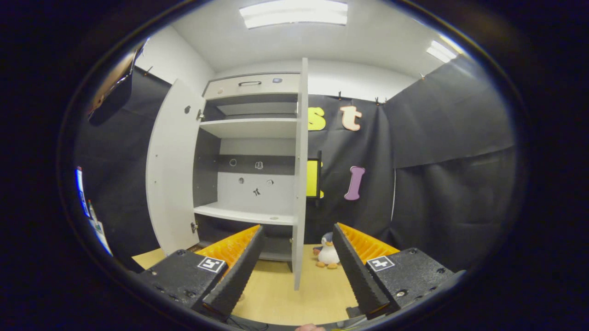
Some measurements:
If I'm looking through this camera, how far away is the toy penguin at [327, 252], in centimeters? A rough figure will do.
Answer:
68 centimeters
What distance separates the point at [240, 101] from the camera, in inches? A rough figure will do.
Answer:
25 inches
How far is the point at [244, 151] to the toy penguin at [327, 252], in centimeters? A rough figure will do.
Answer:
82 centimeters
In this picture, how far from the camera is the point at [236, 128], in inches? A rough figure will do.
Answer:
25 inches
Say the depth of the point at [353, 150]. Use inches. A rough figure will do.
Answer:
42 inches
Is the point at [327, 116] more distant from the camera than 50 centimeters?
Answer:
yes
